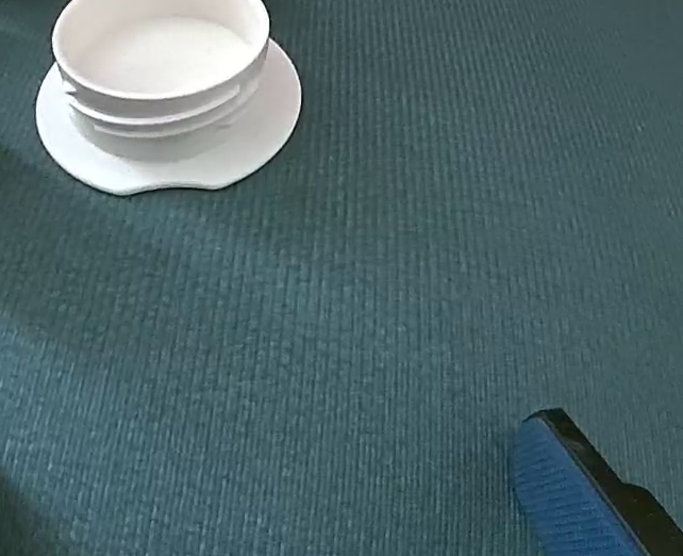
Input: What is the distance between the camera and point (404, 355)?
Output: 13.3 centimeters.
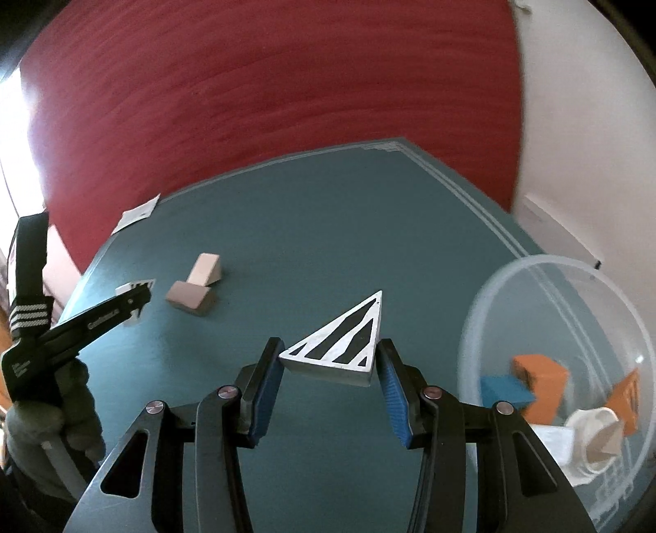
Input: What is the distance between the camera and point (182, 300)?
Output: 24.3 centimeters.
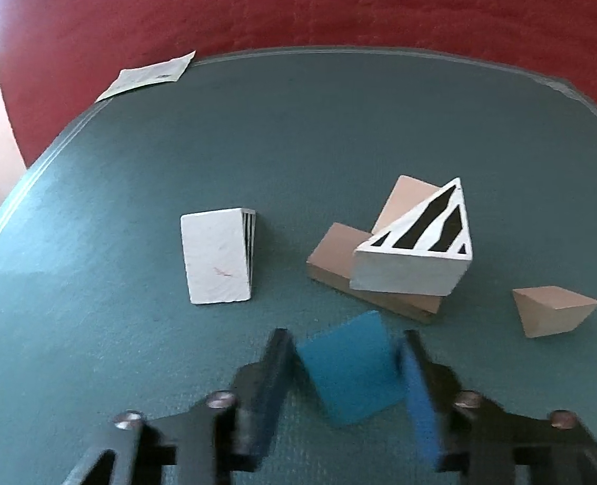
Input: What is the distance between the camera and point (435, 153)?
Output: 24.0 centimeters.
